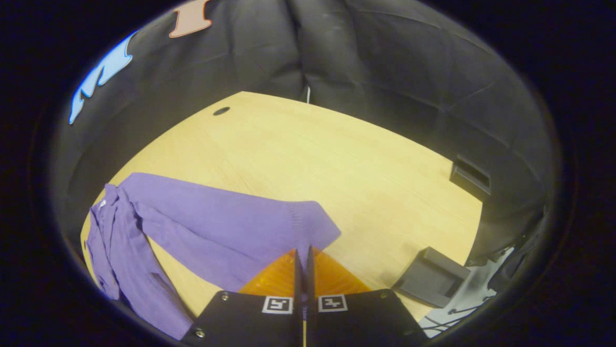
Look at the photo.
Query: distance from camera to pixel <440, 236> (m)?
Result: 0.127m.
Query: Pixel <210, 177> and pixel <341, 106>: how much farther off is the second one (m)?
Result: 0.342m.
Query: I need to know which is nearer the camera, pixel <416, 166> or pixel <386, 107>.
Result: Pixel <416, 166>.
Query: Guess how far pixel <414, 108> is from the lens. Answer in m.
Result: 0.371m.
